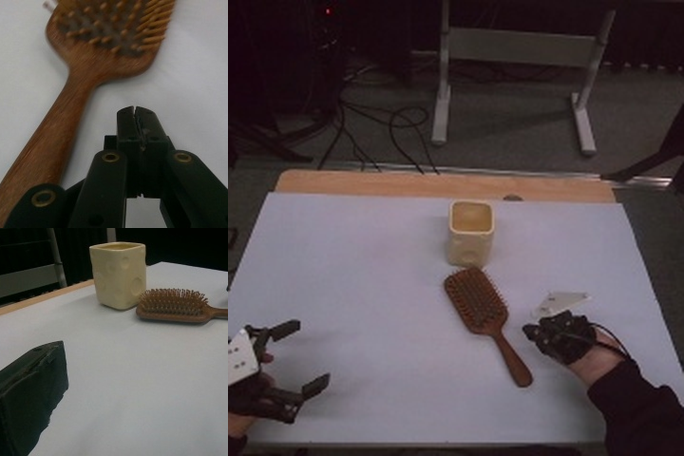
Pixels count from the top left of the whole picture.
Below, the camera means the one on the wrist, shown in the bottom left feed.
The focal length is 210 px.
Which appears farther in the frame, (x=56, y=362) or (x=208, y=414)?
(x=208, y=414)

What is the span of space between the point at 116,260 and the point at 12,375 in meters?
0.316

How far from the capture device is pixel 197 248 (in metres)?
1.027

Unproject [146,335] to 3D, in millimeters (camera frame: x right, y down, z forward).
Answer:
(52, -10, 319)

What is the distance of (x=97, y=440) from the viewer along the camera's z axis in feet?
0.604

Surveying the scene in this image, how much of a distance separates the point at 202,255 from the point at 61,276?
1.236m

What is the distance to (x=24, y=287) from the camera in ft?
5.832

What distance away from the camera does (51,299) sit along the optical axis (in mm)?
488

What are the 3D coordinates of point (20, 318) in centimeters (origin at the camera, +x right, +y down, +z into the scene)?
(-16.9, -4.3, 41.2)

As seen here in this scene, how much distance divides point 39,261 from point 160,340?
75.10 inches

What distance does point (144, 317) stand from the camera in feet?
1.147

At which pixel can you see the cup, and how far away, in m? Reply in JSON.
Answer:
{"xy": [119, 273], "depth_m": 0.356}

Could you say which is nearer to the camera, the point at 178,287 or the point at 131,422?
the point at 131,422

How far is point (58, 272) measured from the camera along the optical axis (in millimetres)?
1856

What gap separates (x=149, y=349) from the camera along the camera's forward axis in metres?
0.289

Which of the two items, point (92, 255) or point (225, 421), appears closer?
point (225, 421)

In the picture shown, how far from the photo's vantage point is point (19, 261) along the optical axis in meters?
1.857

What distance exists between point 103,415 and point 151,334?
15.8cm

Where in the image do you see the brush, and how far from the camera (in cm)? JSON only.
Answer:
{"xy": [185, 307], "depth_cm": 33.0}
